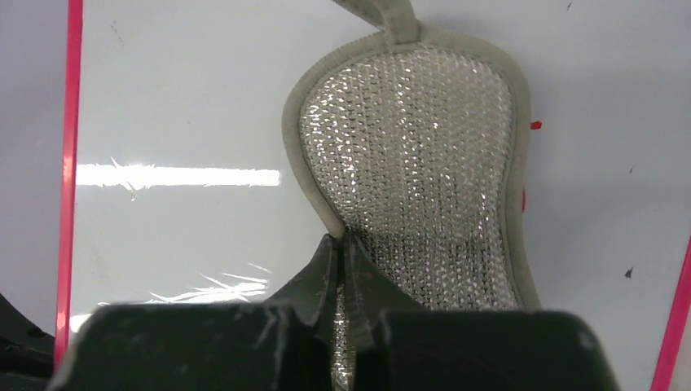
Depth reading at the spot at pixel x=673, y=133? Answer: approx. 15.3 cm
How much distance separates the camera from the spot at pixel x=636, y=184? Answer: approx. 15.5 cm
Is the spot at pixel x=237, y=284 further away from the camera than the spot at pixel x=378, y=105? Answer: yes
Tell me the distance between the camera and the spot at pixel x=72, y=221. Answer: approx. 17.3 cm
